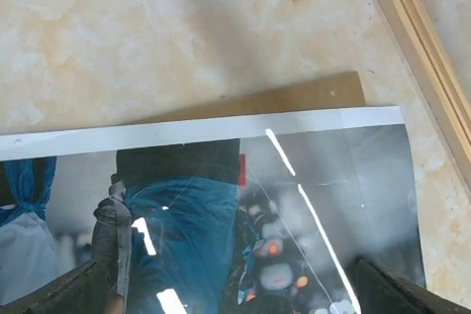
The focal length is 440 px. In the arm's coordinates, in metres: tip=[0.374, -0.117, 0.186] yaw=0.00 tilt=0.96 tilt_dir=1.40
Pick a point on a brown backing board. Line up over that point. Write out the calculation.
Brown backing board: pixel (335, 92)
Going straight down, the gripper lands at: (175, 253)
Gap right in the image ≈ 0.123 m
Gap up in the image ≈ 0.126 m
Image right, in the arm's axes = (cos(yaw), sin(yaw)) = (cos(0.00), sin(0.00)) = (1.000, 0.000)
Image up, in the arm's axes = (-sin(yaw), cos(yaw)) = (0.000, 1.000)
Move = gap right · image right + gap up · image up = 0.123 · (1.000, 0.000) + 0.126 · (0.000, 1.000) = (0.123, 0.126) m
Target = tip + move = (0.374, -0.117) + (0.123, 0.126) = (0.497, 0.009) m
Distance to move = √(0.123² + 0.126²) = 0.176 m
Lined up before the move (within 0.02 m)? 0.176 ≥ 0.02, so no
